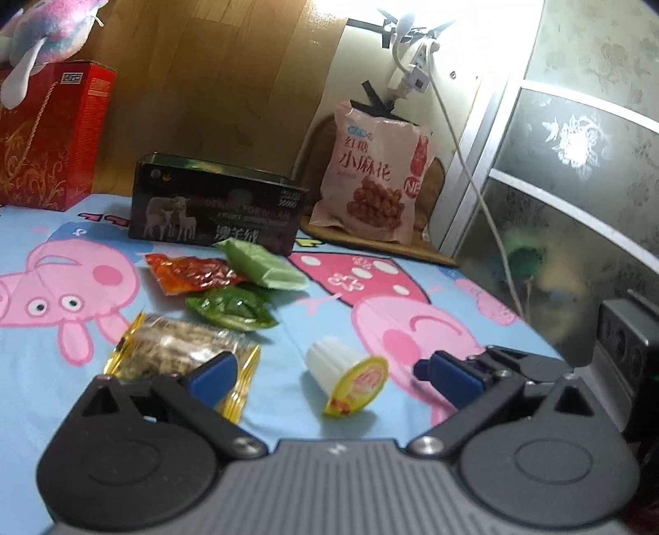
> 29 cm: is the point at <233, 138> farther than that from the camera? True or false?
True.
> So how far is the point at <233, 138> from the point at <474, 262>, in centimetres?
Approximately 60.8 cm.
> Please compute the straight-line distance between the point at <459, 86> and the point at <152, 308>. [centimetres]
About 76.8 cm apart.
